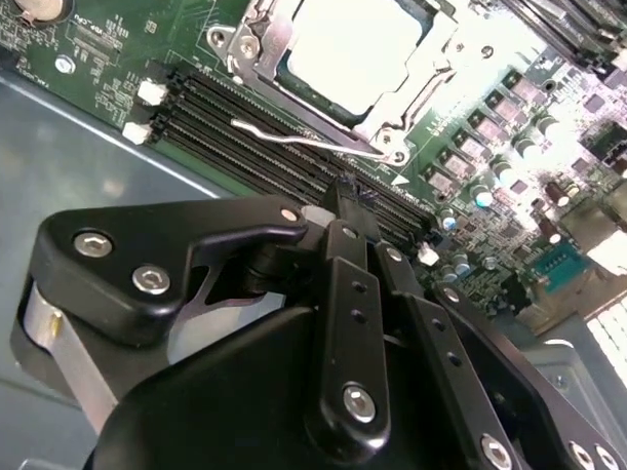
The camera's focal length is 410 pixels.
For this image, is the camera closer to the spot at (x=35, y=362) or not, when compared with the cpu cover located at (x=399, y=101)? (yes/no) yes
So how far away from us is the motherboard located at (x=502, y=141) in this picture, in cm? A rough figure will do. 18 centimeters
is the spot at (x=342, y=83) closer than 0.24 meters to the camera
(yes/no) yes
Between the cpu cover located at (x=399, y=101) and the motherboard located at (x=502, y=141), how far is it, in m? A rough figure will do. 0.05 meters
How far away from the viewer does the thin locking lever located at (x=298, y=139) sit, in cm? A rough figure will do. 19 centimeters
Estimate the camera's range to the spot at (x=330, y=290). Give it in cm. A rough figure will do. 9 centimeters
